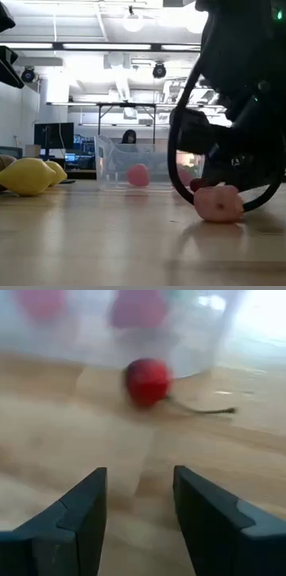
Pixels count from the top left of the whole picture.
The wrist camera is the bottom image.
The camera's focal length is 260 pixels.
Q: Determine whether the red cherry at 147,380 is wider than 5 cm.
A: Nope.
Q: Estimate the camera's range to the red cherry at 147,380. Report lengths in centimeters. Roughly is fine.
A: 13 cm.
